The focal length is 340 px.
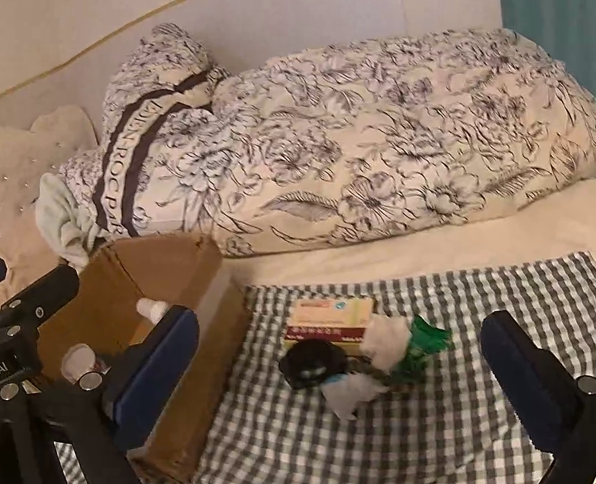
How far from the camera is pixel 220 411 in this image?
378 millimetres

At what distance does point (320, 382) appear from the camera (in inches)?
13.72

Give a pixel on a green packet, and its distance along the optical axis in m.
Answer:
[425, 338], 0.346 m

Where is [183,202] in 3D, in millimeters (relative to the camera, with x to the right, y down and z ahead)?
(-202, -66, 576)

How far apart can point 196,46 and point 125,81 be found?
9.89 inches

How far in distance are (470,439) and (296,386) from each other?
20.0 centimetres

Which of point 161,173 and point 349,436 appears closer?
point 349,436

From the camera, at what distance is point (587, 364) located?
0.249 m

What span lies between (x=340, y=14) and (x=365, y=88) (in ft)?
1.762

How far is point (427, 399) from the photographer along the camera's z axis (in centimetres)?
32.1

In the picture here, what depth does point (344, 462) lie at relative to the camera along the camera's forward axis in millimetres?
294

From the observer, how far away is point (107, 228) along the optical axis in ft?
2.152

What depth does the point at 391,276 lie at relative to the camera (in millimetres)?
483

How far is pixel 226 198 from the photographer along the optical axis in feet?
1.857

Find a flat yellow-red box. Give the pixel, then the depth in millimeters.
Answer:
[331, 316], 421 millimeters

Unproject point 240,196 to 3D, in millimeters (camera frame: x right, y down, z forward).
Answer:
(-97, -74, 559)

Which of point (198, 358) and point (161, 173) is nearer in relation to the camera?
point (198, 358)

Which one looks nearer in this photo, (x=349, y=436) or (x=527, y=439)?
(x=527, y=439)

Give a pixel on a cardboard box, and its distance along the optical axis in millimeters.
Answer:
(165, 272), 488 millimeters

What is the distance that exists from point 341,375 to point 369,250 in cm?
24.5
